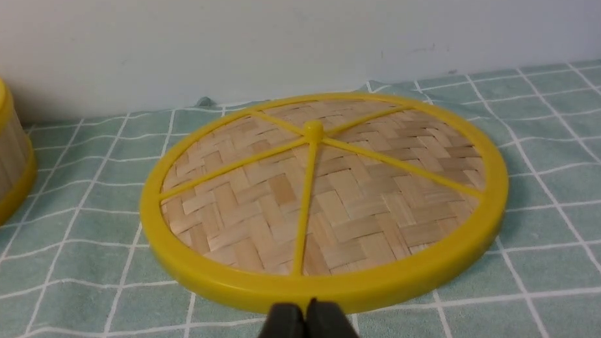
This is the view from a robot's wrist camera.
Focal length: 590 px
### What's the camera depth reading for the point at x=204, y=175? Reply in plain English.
Somewhere near 15.7 inches.

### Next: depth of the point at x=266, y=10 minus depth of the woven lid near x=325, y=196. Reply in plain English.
The point at x=266, y=10 sits 5.0 inches further back.

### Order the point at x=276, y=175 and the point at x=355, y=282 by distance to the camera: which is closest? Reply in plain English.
The closer one is the point at x=355, y=282.

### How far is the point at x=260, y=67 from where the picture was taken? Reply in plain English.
It's 20.4 inches away.

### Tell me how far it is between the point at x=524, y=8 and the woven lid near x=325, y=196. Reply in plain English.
It's about 10.6 inches.

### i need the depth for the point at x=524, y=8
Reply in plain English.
It's about 19.9 inches away.

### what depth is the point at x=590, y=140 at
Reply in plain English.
Somewhere near 17.0 inches.

